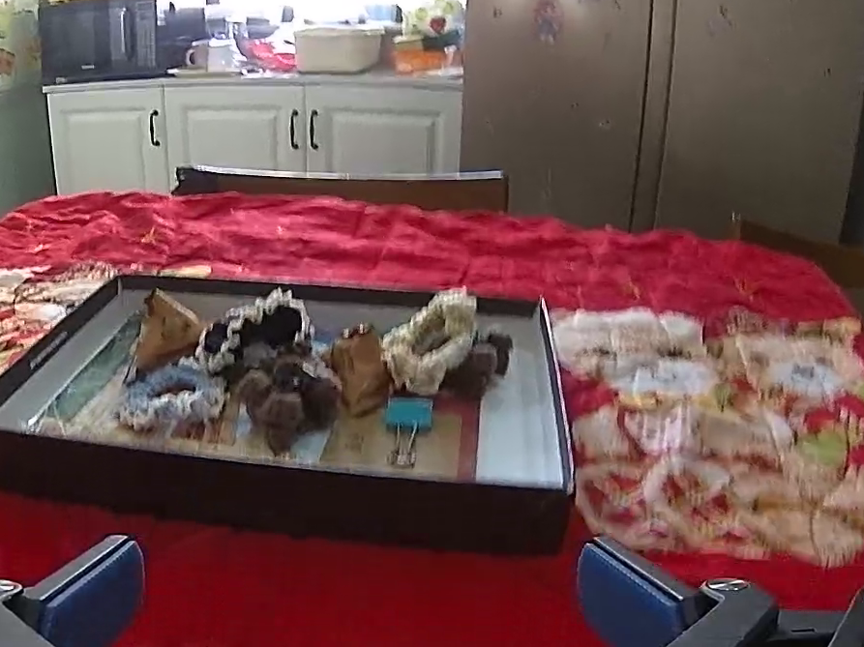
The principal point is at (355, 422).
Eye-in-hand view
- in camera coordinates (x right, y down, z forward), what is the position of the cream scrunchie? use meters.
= (0.044, -0.016, 0.441)
